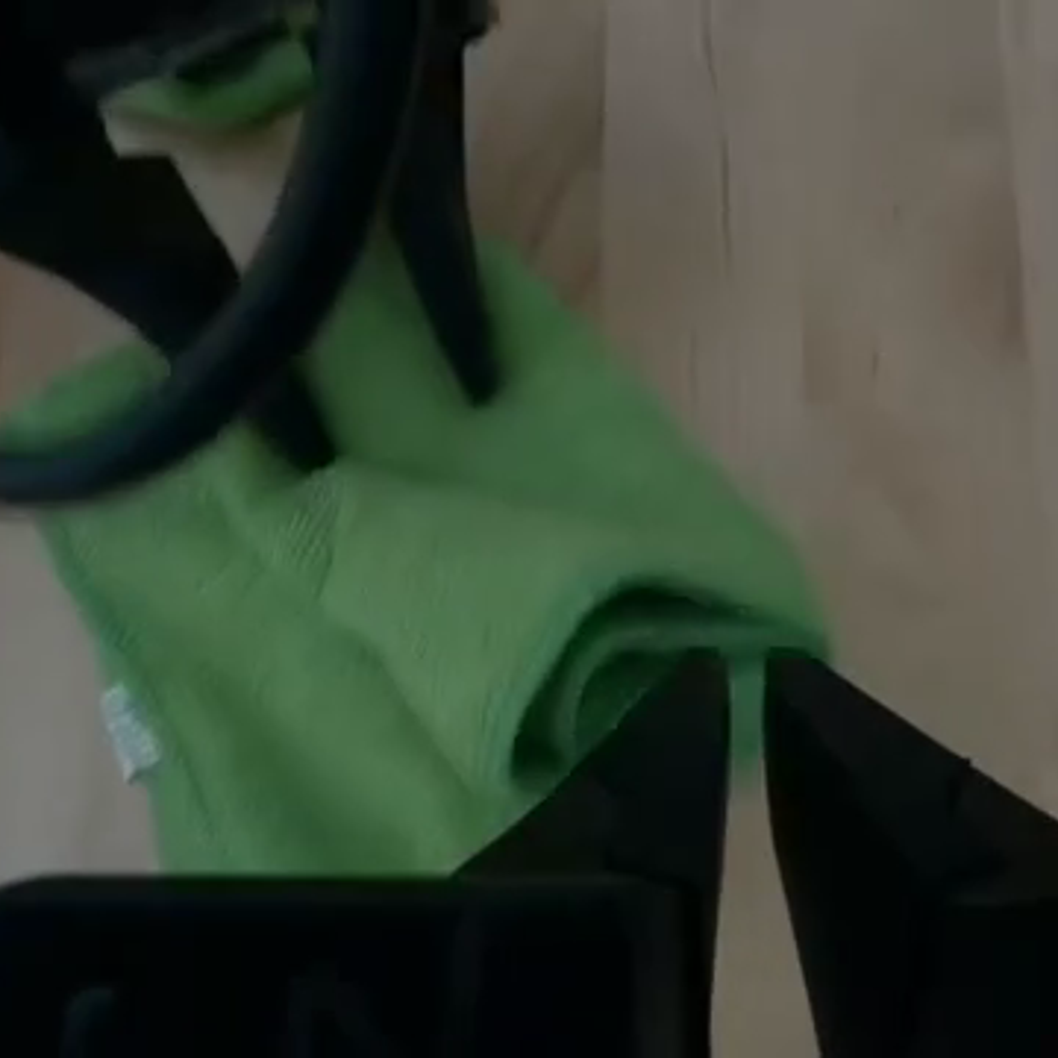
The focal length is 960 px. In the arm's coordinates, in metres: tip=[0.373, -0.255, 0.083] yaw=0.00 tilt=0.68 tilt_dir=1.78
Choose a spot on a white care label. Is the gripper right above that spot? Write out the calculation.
White care label: pixel (139, 747)
Going straight down, the gripper lands at: (795, 764)
Offset right in the image ≈ -0.144 m
Offset up in the image ≈ 0.005 m
Image right, in the arm's axes = (cos(yaw), sin(yaw)) = (cos(0.00), sin(0.00)) = (1.000, 0.000)
Image up, in the arm's axes = (-sin(yaw), cos(yaw)) = (0.000, 1.000)
Move = offset right × image right + offset up × image up = -0.144 × (1.000, 0.000) + 0.005 × (0.000, 1.000) = (-0.144, 0.005) m
New position = tip + move = (0.373, -0.255) + (-0.144, 0.005) = (0.229, -0.250) m
Distance to move = √((-0.144)² + 0.005²) = 0.144 m
Lined up (within 0.02 m)? 0.144 ≥ 0.02, so no
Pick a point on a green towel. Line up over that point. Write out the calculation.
Green towel: pixel (386, 627)
Going straight down, the gripper lands at: (795, 764)
Offset right in the image ≈ -0.073 m
Offset up in the image ≈ 0.024 m
Image right, in the arm's axes = (cos(yaw), sin(yaw)) = (cos(0.00), sin(0.00)) = (1.000, 0.000)
Image up, in the arm's axes = (-sin(yaw), cos(yaw)) = (0.000, 1.000)
Move = offset right × image right + offset up × image up = -0.073 × (1.000, 0.000) + 0.024 × (0.000, 1.000) = (-0.073, 0.024) m
New position = tip + move = (0.373, -0.255) + (-0.073, 0.024) = (0.300, -0.231) m
Distance to move = √((-0.073)² + 0.024²) = 0.077 m
Lined up to begin with (within 0.02 m)? 0.077 ≥ 0.02, so no
